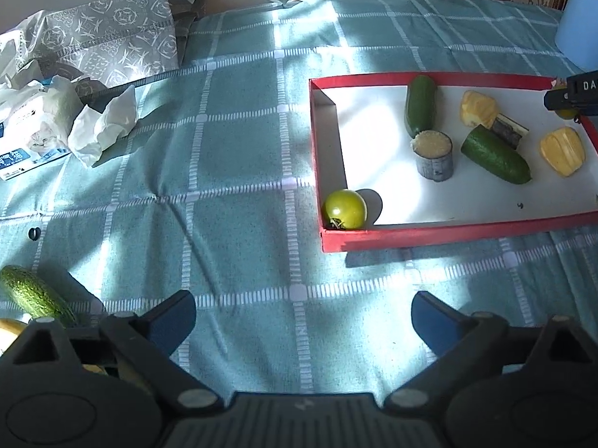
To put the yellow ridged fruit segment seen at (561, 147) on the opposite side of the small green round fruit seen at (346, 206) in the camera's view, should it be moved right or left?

Left.

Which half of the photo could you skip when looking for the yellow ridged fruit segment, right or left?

Left.

